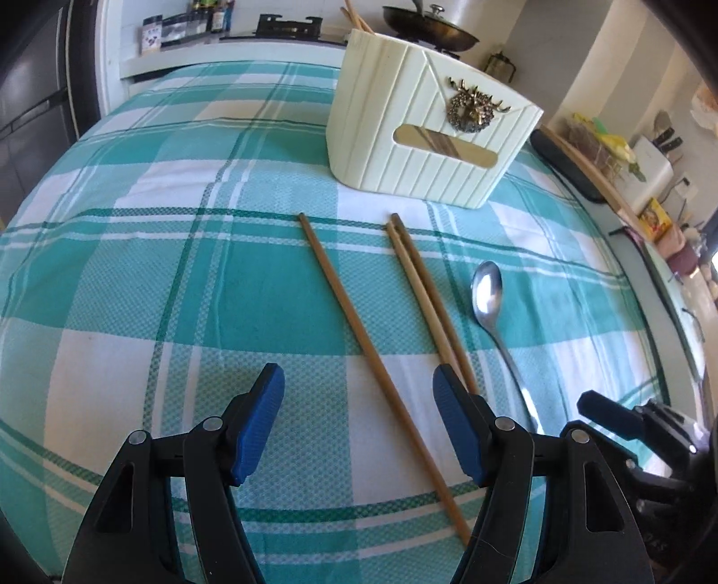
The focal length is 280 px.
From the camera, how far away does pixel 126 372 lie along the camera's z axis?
0.10 meters

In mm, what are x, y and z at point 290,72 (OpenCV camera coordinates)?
(-128, -432, 391)

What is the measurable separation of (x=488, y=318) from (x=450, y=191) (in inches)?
4.78

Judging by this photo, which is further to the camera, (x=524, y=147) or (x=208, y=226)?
(x=524, y=147)

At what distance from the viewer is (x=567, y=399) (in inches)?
6.08

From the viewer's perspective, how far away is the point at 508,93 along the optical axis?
137 mm

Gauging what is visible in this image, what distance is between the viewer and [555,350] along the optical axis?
17.6 cm

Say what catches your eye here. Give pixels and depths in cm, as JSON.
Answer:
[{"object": "single chopstick", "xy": [365, 341], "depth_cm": 14.0}]

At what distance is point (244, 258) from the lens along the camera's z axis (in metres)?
0.15

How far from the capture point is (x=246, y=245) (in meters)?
0.16

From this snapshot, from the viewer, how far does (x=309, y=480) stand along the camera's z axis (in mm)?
100

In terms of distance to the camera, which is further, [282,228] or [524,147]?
[524,147]

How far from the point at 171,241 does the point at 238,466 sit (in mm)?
145

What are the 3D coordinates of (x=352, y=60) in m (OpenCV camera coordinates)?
(-0.003, -0.177, 0.151)

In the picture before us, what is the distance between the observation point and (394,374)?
0.450 feet

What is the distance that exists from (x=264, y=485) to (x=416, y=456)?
0.235ft

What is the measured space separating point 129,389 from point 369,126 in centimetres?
21.3

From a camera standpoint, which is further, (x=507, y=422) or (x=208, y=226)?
(x=208, y=226)
